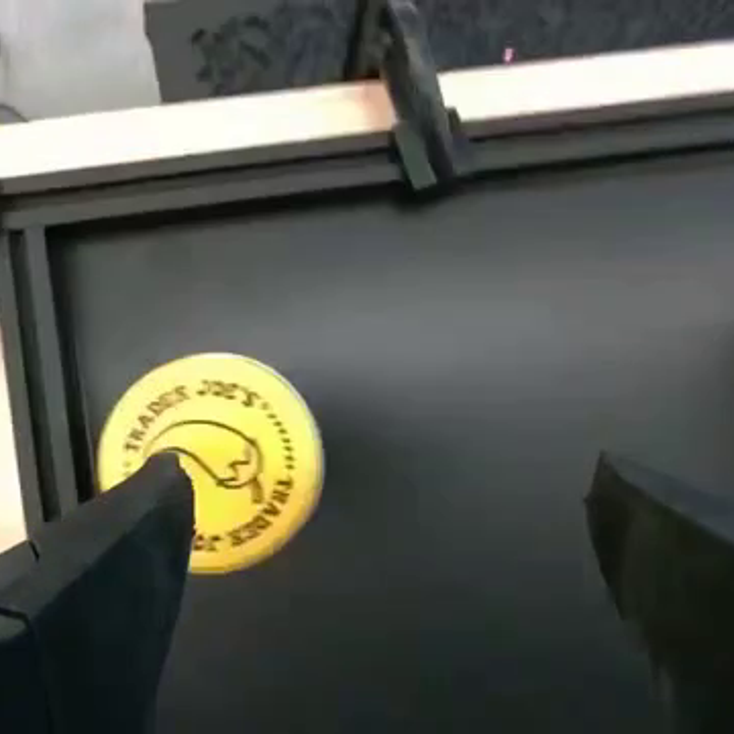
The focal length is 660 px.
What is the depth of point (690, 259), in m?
0.265
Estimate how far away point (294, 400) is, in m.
0.147
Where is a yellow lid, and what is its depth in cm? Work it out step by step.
Location: (211, 467)
Edge pixels: (135, 382), (299, 529)
Size in pixels = sqrt((299 - 135)**2 + (529 - 382)**2) = 220 px
Physical size ~ 4.8 cm
Distance = focal length * physical size / size in pixels = 660 * 4.8 / 220 = 14.4 cm
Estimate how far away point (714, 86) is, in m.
0.262
